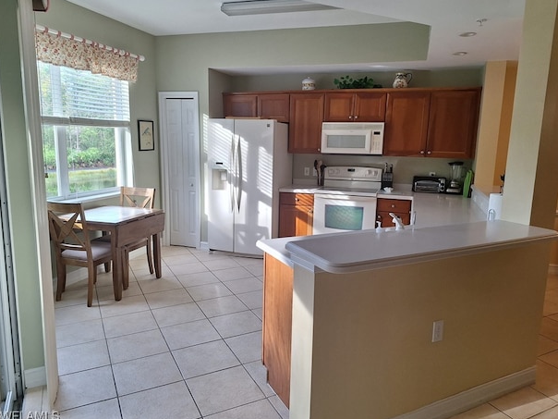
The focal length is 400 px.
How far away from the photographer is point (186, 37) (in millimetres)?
4817

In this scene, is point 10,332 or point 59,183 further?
point 59,183

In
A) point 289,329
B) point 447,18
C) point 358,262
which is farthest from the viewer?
point 447,18

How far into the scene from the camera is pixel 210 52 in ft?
15.6

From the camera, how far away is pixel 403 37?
13.4 ft

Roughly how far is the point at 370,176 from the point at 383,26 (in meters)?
1.73

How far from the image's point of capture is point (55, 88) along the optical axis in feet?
12.2

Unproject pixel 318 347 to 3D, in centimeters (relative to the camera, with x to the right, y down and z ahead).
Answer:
(17, 60, 173)

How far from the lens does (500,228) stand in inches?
89.5

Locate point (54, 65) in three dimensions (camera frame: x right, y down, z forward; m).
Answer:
(-2.03, -1.30, 3.60)

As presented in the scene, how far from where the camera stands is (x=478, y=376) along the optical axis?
7.28 feet

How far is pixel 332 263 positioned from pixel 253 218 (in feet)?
10.9

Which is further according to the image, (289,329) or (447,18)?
(447,18)

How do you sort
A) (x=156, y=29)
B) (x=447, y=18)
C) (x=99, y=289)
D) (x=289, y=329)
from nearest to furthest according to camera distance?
(x=289, y=329)
(x=447, y=18)
(x=99, y=289)
(x=156, y=29)

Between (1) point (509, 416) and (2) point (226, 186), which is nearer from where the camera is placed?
(1) point (509, 416)

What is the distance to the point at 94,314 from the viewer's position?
3.31 meters

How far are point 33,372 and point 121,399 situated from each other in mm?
529

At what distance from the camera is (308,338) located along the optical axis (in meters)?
1.74

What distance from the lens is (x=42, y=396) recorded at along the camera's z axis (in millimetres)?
2217

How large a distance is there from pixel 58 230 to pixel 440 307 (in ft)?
10.2

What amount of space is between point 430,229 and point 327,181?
9.73 ft

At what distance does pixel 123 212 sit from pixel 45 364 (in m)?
1.94

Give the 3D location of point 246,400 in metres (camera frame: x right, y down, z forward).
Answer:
(-0.19, 1.08, 2.25)
